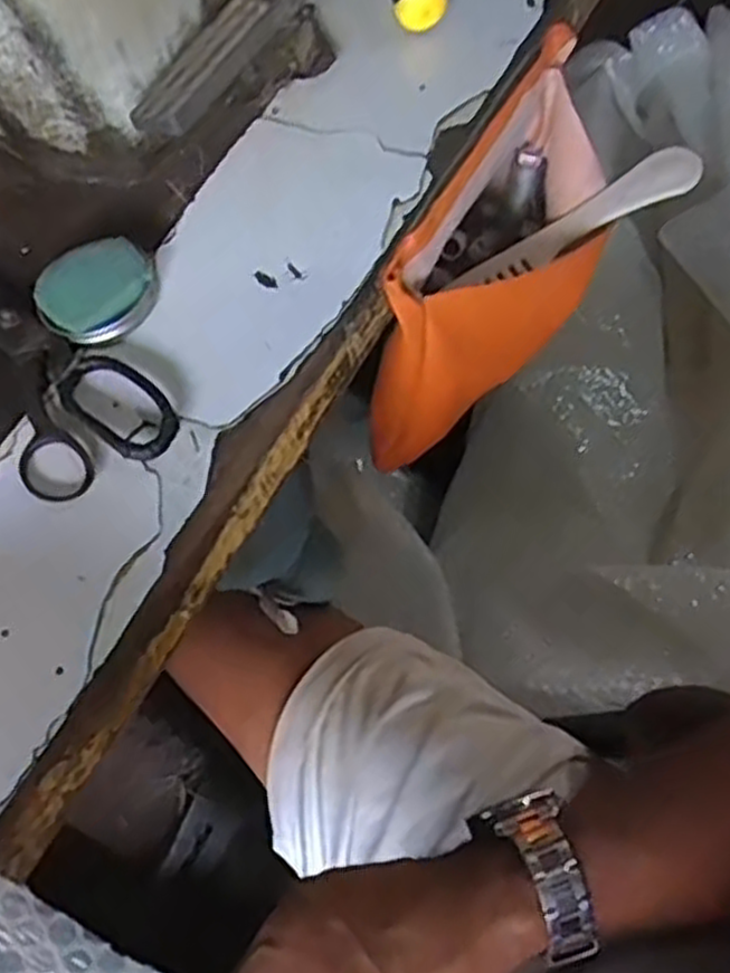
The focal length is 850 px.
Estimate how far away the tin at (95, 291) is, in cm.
39.5
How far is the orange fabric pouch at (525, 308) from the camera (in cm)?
51.8
